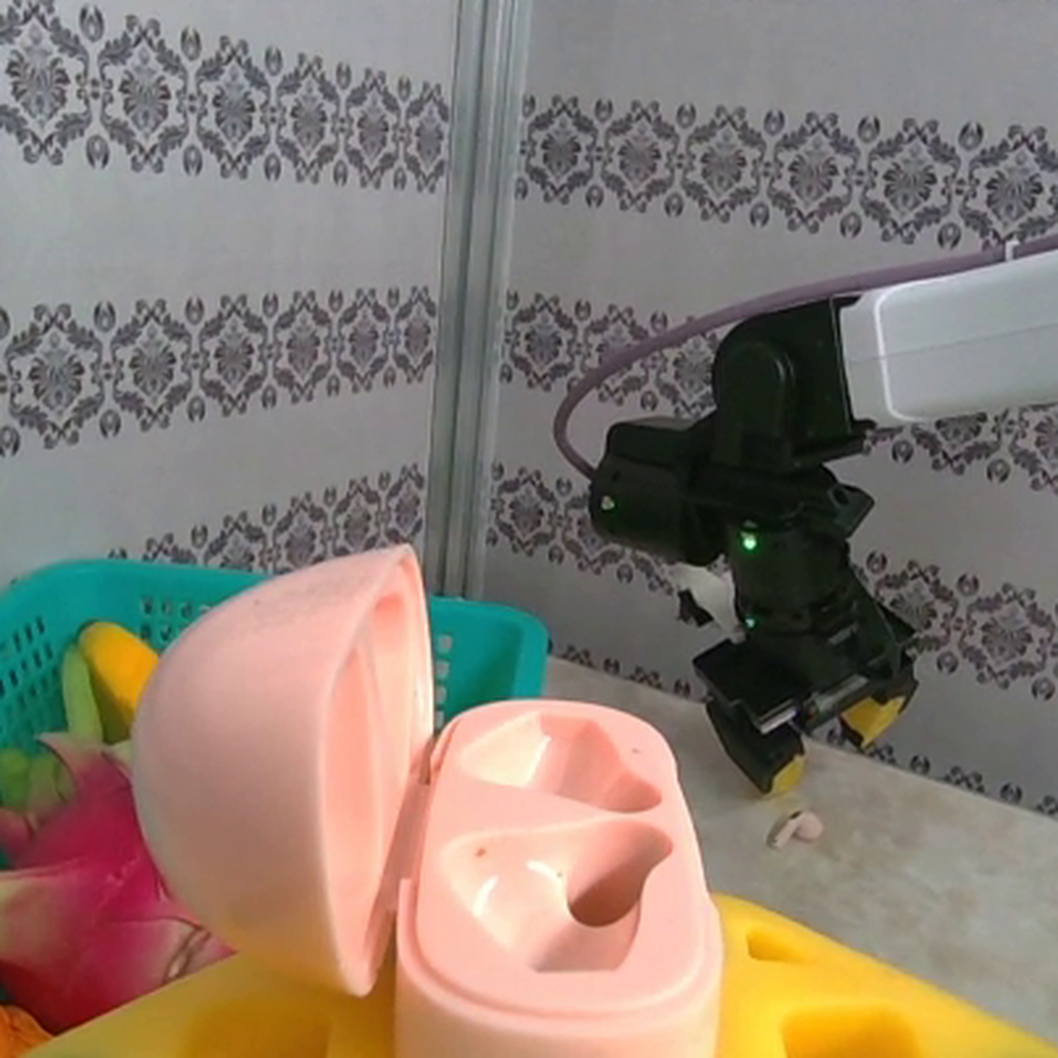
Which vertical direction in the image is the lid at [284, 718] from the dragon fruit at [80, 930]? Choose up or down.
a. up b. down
a. up
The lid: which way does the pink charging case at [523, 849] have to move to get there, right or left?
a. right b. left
b. left
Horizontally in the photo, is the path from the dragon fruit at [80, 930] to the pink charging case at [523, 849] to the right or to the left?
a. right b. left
a. right
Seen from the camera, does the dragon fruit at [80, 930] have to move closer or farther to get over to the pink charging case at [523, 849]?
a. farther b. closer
b. closer
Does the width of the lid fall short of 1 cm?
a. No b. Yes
a. No
